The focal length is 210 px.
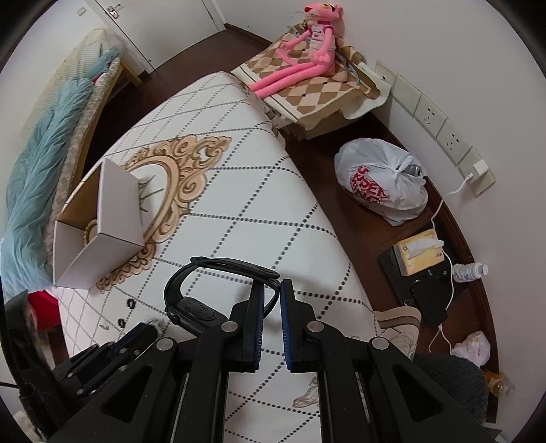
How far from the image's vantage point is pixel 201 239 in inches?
8.15

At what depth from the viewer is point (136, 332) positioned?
154 millimetres

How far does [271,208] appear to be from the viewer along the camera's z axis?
0.196 meters

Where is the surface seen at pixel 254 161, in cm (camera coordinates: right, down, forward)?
(-1.9, -7.4, 21.5)

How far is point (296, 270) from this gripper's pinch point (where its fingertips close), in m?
0.050

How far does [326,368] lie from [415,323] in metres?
0.272

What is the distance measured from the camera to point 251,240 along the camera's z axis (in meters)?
0.193

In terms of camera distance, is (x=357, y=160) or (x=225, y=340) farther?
(x=357, y=160)

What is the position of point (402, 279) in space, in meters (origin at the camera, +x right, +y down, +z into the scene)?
(0.371, 0.138, 0.505)

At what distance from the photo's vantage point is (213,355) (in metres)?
0.060

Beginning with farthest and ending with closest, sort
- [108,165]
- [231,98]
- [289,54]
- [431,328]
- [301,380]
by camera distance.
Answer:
[289,54] → [431,328] → [231,98] → [108,165] → [301,380]

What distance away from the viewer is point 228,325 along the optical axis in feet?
0.256

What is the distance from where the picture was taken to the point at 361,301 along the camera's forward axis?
159mm

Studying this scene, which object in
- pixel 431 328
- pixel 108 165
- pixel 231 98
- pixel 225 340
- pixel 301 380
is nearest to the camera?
pixel 225 340

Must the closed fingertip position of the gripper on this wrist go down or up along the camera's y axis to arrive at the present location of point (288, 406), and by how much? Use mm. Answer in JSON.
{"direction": "down", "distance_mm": 122}

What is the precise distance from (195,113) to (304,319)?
0.316 metres

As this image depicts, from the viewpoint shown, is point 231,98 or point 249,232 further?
point 231,98

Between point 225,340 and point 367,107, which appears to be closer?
point 225,340

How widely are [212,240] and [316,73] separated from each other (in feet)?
2.065

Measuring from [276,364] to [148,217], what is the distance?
0.226 m

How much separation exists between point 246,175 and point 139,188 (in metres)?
0.173

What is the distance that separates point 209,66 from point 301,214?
62.21 inches

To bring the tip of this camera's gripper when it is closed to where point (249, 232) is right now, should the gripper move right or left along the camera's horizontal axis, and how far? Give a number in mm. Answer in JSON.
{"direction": "left", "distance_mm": 21}

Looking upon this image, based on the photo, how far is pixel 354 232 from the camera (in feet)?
1.913

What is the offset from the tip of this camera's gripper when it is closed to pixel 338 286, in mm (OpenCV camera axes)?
(53, 9, 33)

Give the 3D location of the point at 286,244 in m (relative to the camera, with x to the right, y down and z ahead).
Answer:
(0.013, 0.011, 0.183)

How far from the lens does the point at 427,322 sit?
448 mm
